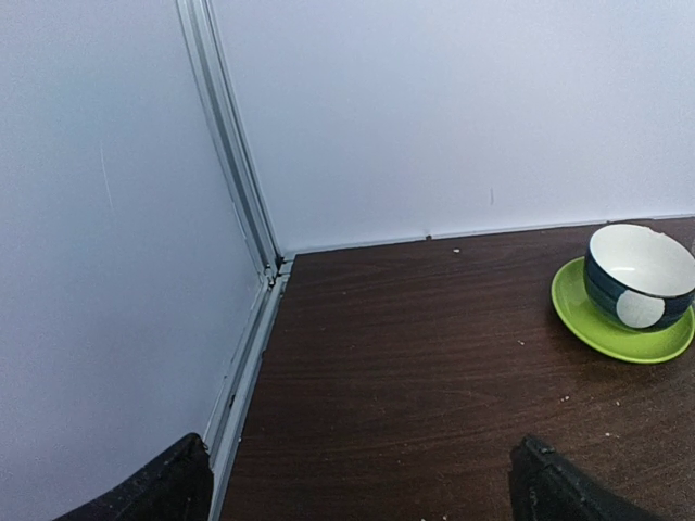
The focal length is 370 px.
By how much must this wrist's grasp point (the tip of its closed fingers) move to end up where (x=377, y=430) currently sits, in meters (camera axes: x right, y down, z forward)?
(0.014, 0.063, 0.158)

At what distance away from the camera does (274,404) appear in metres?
0.285

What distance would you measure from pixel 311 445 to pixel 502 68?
0.432 metres

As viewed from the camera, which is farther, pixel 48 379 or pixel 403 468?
pixel 403 468

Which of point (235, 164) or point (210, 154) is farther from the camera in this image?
point (235, 164)

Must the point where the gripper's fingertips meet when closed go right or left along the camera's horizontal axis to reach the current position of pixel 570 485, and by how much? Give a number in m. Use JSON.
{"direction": "right", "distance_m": 0.046}

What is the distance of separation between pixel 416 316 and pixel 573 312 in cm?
15.0

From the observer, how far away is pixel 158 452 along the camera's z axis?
0.733 feet

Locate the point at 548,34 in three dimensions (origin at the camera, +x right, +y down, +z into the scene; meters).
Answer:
(0.226, -0.279, 0.327)

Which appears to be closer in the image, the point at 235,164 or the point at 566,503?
the point at 566,503

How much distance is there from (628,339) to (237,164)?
1.494ft

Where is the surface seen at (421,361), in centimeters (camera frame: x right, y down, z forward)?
(5.5, 7.6, 29.8)

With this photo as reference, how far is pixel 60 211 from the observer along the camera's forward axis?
0.170m

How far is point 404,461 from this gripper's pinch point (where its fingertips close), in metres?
0.156

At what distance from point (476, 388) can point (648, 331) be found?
0.156 metres

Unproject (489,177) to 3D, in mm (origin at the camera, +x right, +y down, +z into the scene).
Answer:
(169, -120, 436)

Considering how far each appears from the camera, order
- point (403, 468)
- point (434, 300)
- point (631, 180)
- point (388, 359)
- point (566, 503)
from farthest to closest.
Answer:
point (631, 180)
point (434, 300)
point (388, 359)
point (403, 468)
point (566, 503)

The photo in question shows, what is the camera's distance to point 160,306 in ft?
0.872

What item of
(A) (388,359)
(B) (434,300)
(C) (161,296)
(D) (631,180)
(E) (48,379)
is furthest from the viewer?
(D) (631,180)

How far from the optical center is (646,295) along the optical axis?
214mm

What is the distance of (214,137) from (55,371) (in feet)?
1.029

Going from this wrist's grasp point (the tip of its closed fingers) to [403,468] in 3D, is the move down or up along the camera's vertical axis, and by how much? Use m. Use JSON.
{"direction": "down", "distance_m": 0.080}

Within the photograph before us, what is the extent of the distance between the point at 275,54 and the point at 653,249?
45.3 centimetres

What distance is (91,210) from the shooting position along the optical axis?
0.651 ft

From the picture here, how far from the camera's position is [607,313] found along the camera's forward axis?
10.00 inches

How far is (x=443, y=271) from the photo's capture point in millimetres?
396

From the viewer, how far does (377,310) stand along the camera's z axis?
14.23 inches
